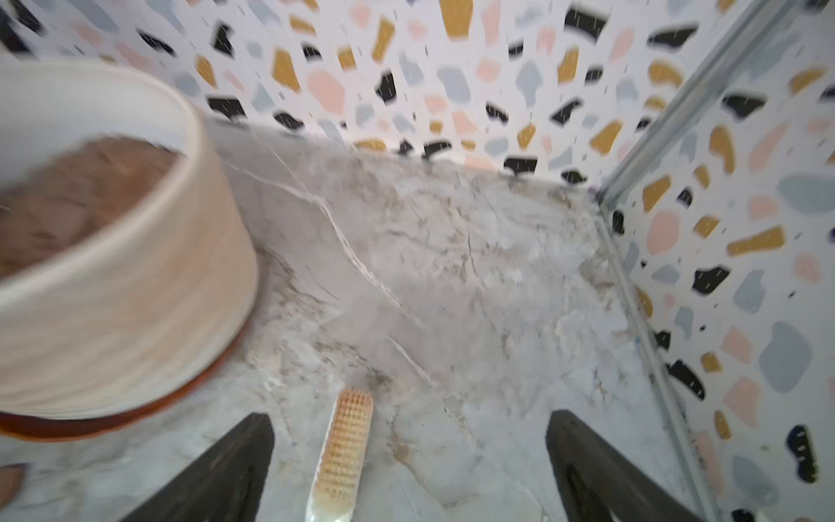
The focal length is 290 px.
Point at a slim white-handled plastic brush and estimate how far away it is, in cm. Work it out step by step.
Location: (332, 501)
Edge pixels: (321, 452), (363, 464)
Apparent size = sqrt((363 - 321)^2 + (464 - 452)^2) = 44 px
Physical size ≈ 3.3 cm
Depth = focal length * physical size / apparent size = 290 * 3.3 / 44 = 21.8 cm
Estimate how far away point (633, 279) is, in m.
0.46
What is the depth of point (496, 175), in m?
0.49
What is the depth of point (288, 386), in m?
0.27
